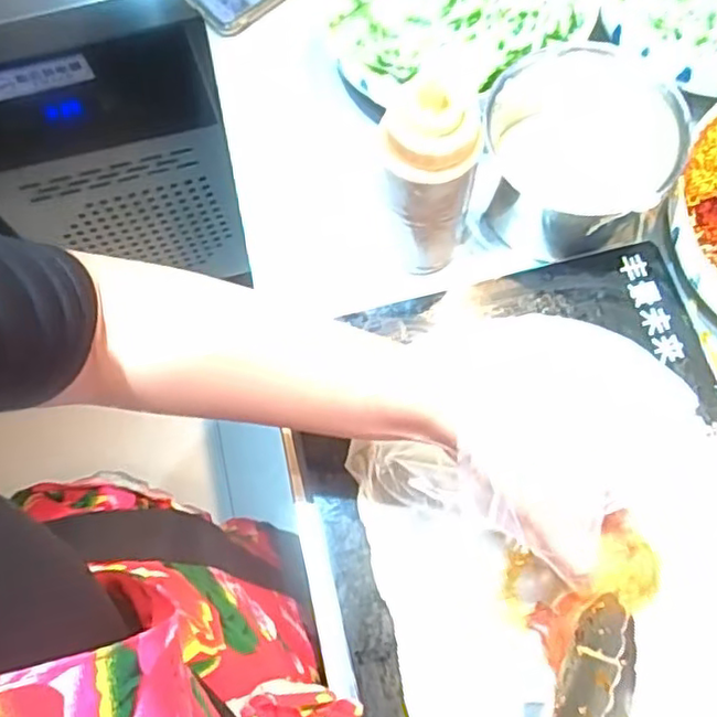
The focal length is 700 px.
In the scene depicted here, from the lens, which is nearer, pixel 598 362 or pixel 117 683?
pixel 117 683

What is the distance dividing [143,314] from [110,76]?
20.94 inches

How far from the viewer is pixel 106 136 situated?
33.63 inches

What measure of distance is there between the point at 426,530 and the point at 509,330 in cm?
16.4

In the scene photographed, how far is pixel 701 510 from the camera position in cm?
48.4

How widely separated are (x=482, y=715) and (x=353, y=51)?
503 millimetres

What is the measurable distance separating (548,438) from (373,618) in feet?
0.617

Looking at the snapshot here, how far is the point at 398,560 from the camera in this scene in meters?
0.466

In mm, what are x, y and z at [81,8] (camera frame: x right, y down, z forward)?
(-269, -339, 677)

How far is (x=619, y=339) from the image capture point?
0.513 meters

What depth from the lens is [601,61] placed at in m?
0.513

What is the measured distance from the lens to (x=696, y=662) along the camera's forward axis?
0.461m

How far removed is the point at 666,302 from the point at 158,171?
68.3cm

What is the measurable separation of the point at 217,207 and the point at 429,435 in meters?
0.761

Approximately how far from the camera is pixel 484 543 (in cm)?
46.1

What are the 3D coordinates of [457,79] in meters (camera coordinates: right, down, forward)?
(0.077, -0.217, 0.546)

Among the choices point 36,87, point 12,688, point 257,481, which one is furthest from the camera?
point 257,481

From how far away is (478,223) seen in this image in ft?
1.907

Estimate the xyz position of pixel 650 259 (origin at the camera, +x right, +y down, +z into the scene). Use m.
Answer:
(0.225, -0.076, 0.539)

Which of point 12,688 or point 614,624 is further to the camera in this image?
point 614,624

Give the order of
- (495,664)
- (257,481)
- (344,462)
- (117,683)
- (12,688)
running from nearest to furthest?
(12,688) < (117,683) < (495,664) < (344,462) < (257,481)

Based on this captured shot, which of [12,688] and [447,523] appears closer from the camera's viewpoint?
[12,688]

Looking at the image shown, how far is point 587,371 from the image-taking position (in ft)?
1.710
